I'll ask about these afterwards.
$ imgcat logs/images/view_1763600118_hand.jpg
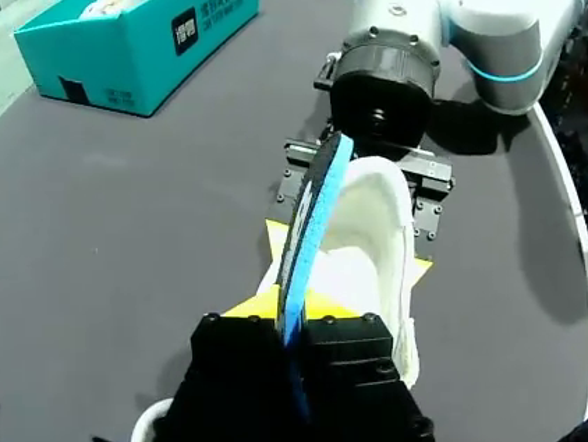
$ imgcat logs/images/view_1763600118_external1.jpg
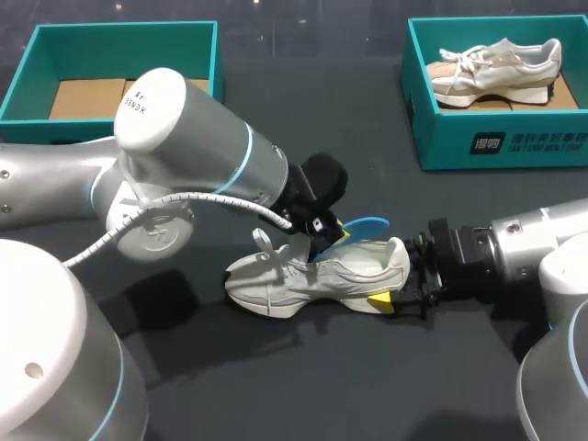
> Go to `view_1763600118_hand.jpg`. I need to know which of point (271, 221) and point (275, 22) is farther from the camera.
point (275, 22)
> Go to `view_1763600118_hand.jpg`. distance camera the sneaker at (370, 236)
164 millimeters
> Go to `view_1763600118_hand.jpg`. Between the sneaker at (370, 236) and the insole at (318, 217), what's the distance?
78 millimeters
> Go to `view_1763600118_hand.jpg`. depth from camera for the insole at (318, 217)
95 millimeters
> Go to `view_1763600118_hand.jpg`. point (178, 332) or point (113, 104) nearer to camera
point (178, 332)
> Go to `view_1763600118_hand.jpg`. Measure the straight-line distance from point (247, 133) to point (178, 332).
221 millimeters
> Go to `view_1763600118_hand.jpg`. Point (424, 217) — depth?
198 millimeters
